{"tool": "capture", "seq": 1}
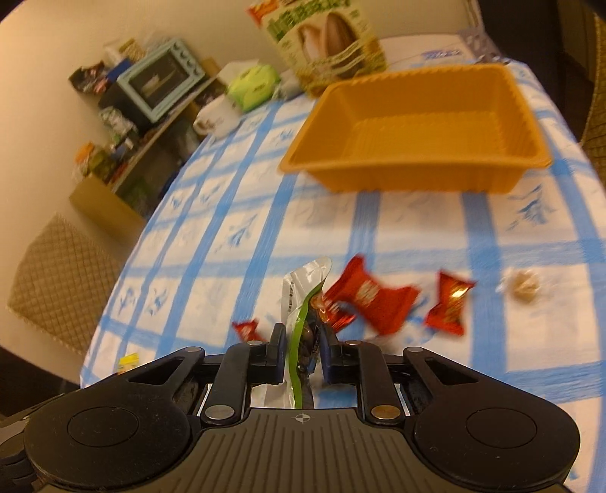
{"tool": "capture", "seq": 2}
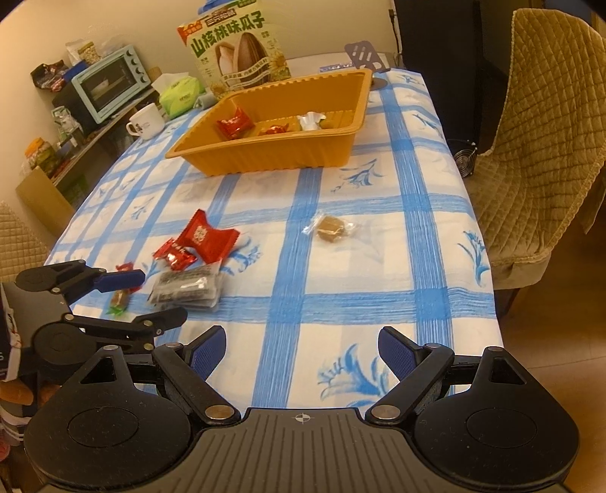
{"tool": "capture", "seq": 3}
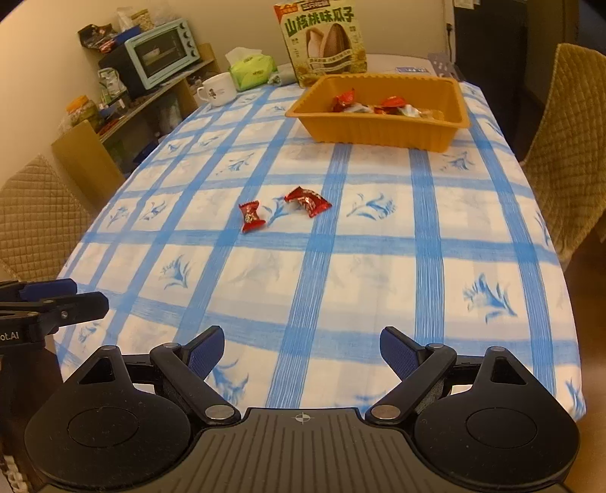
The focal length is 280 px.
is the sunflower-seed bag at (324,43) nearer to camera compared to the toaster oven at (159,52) yes
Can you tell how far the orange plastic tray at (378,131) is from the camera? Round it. 15 inches
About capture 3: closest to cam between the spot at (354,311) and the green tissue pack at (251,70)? the spot at (354,311)
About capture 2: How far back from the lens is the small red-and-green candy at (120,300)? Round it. 11 inches
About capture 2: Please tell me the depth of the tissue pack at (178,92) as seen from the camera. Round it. 26 inches
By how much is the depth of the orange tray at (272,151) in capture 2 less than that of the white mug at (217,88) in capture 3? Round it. 13 inches
